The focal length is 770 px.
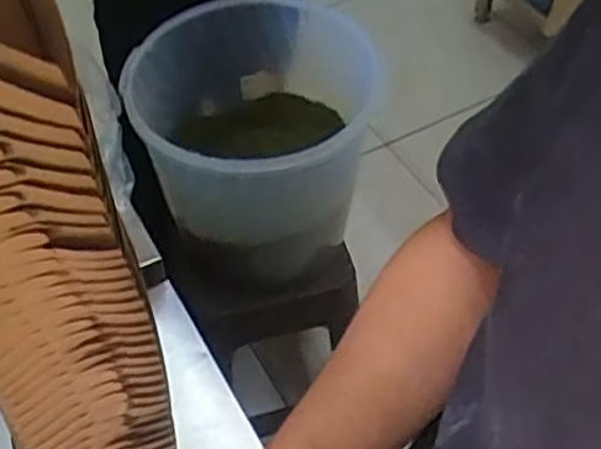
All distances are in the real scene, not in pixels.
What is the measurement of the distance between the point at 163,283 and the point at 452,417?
19.98 inches

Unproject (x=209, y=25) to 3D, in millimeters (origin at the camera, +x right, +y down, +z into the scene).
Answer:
(-132, -289, 1105)

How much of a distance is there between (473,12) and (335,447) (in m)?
1.908

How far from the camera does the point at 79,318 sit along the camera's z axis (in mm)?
405

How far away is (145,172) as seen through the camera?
967mm

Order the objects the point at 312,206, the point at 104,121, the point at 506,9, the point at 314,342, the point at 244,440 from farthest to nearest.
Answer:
the point at 506,9 → the point at 314,342 → the point at 312,206 → the point at 104,121 → the point at 244,440

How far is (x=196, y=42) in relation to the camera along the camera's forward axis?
1112 mm

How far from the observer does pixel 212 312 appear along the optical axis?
1.163 metres

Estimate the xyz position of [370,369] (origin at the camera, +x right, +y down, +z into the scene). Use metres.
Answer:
(0.040, 0.084, 0.446)

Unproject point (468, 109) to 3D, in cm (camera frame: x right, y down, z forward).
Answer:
(45.2, -31.2, 210.3)

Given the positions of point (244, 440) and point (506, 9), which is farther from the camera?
point (506, 9)

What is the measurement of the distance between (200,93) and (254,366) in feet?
1.516

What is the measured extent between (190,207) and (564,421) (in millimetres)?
772

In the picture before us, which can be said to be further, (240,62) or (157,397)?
(240,62)

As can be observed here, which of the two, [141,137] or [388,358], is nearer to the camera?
[388,358]

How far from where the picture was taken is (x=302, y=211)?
1014 mm

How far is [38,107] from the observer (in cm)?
30.7

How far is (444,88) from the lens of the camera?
2.077 m

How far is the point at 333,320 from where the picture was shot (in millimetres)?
1293

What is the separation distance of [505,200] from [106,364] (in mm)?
249

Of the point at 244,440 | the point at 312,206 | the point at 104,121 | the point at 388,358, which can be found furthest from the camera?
the point at 312,206

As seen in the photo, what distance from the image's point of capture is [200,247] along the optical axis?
3.616 ft

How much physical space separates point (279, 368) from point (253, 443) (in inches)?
23.49
